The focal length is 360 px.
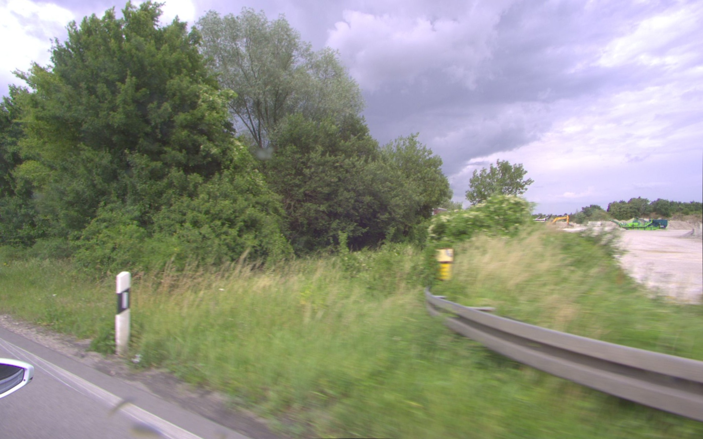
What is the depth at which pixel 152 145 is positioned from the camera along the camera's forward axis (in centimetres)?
1191

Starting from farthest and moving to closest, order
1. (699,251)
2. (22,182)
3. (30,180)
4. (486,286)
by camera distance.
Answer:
(699,251) → (22,182) → (30,180) → (486,286)

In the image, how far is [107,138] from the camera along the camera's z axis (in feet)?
44.1

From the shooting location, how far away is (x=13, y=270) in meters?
12.6

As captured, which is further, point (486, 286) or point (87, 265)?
point (87, 265)

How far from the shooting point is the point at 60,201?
535 inches

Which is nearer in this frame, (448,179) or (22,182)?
(22,182)

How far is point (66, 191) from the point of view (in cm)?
1168

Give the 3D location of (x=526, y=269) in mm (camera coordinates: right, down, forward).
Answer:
(2711, 649, 5593)

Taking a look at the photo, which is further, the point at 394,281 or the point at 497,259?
the point at 394,281

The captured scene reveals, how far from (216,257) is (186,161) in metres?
4.21

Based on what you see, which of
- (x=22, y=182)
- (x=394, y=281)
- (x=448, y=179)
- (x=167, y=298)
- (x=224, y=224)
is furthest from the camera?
(x=448, y=179)

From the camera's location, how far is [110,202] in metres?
12.3

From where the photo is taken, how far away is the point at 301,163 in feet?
64.8

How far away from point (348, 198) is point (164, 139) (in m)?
8.45

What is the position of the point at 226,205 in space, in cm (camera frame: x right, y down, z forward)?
(-397, -62, 1140)

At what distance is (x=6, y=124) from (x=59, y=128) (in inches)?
380

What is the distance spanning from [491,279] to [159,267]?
752 centimetres

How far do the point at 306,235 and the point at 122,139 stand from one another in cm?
998

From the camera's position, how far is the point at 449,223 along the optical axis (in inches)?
363

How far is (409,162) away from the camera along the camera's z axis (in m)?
30.5

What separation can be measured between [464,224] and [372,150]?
14.4 metres

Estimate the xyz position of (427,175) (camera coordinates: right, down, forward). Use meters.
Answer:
(6.53, -4.23, 31.09)
